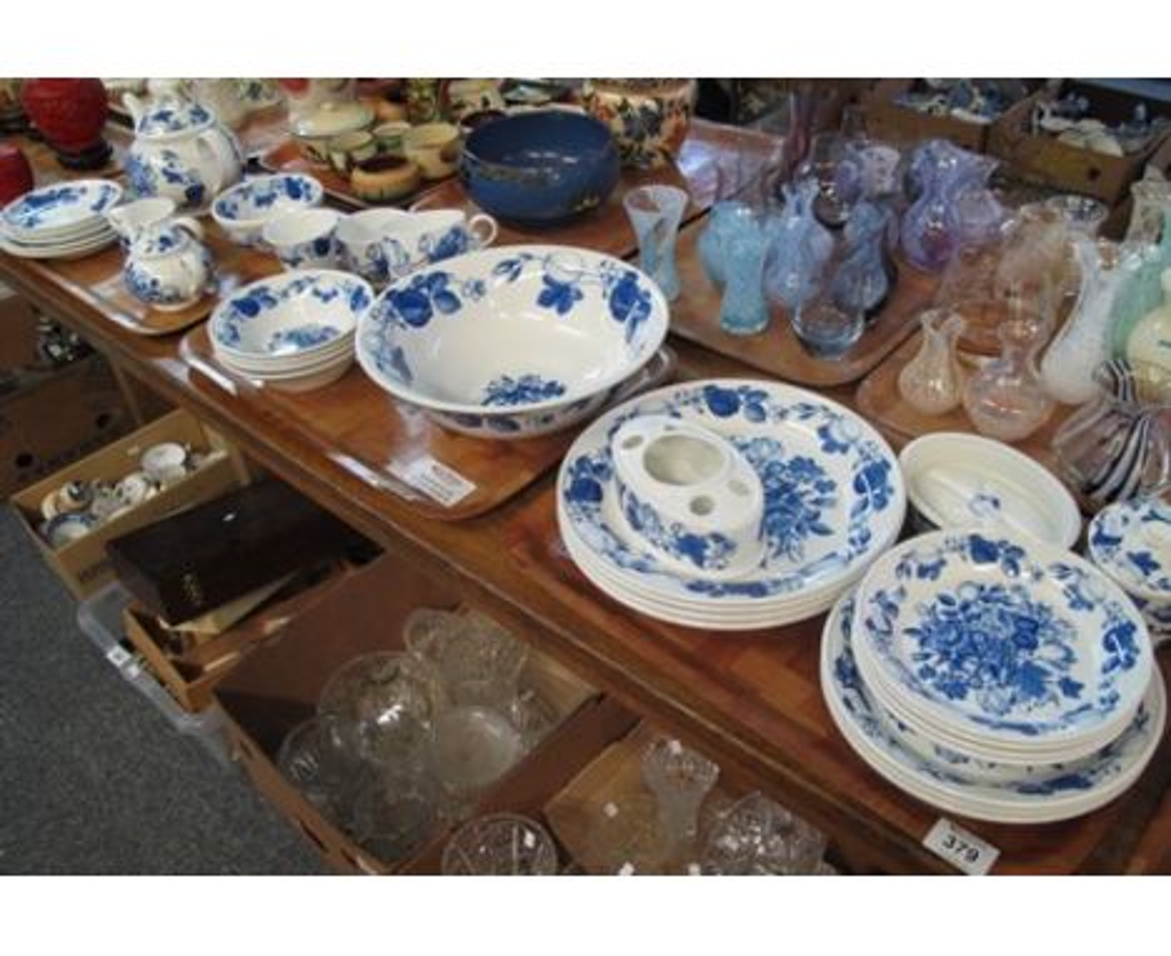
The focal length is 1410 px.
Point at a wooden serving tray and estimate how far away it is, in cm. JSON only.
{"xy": [396, 436], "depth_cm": 133.6}
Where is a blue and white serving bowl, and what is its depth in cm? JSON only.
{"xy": [514, 339], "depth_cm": 137.7}
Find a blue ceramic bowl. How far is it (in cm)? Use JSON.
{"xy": [539, 166], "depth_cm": 167.0}
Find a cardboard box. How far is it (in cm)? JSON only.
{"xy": [381, 629], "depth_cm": 174.9}
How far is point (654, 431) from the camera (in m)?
1.17
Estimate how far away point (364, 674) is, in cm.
169.0
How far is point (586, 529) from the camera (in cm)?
116.9
